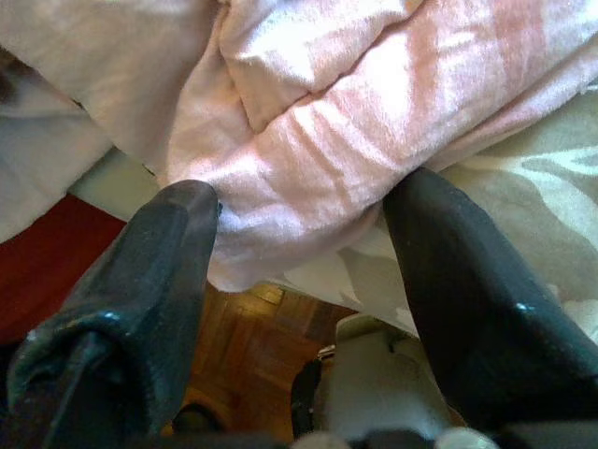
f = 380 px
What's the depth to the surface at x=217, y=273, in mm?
117 millimetres
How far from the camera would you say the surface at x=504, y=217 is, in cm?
9.4 centimetres
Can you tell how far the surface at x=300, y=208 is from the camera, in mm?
96 millimetres
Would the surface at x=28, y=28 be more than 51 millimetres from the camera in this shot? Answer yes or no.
Yes
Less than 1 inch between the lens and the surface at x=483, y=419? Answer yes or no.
No
